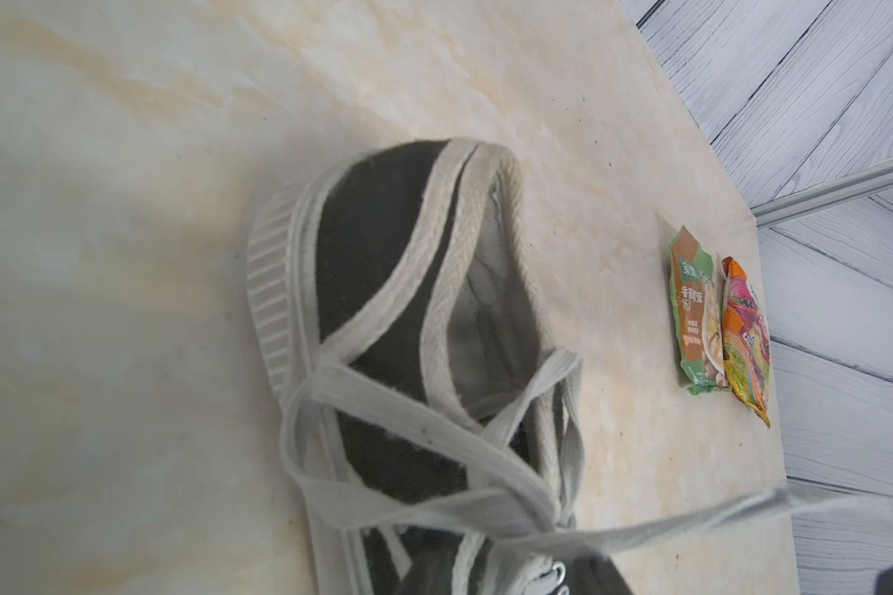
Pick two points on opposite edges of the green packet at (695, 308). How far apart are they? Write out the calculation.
Actual size ≈ 14.6 cm
Edges: (685, 229), (706, 391)
Size in pixels = √((706 - 685)² + (391 - 229)²) = 163 px
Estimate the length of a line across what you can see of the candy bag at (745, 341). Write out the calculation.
Actual size ≈ 15.4 cm
Edges: (741, 267), (750, 408)
Size in pixels = √((750 - 741)² + (408 - 267)²) = 141 px
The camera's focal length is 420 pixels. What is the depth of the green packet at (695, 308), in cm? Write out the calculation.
Depth = focal length × actual size / size in pixels = 420 × 14.6 / 163 = 37.6 cm
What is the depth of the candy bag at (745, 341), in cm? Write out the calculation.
Depth = focal length × actual size / size in pixels = 420 × 15.4 / 141 = 45.9 cm
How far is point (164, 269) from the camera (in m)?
0.123
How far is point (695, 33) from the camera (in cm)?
49.4
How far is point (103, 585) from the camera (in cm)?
10.4
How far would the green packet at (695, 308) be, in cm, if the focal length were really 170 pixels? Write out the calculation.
Depth = focal length × actual size / size in pixels = 170 × 14.6 / 163 = 15.2 cm
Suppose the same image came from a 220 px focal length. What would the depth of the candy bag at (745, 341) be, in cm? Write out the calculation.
Depth = focal length × actual size / size in pixels = 220 × 15.4 / 141 = 24.0 cm
